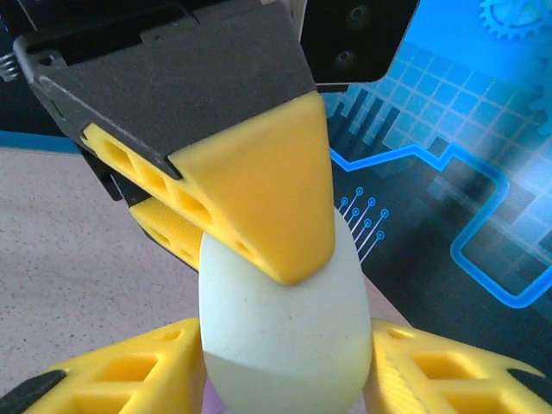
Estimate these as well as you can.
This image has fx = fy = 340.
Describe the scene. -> Yellow gripper fingers with dark mounts surround a smooth, rounded, pale mint-white object. Behind it are a light speckled surface and a dark and blue panel printed with circuit-like lines, a grid and gears.
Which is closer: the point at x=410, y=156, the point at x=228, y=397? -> the point at x=228, y=397
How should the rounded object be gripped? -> Hold it gently and evenly from several sides, as its smooth, curved surface could slip.
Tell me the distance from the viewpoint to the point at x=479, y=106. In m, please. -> 0.520 metres
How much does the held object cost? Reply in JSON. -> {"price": null, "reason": "The photo doesn't show what the object costs."}
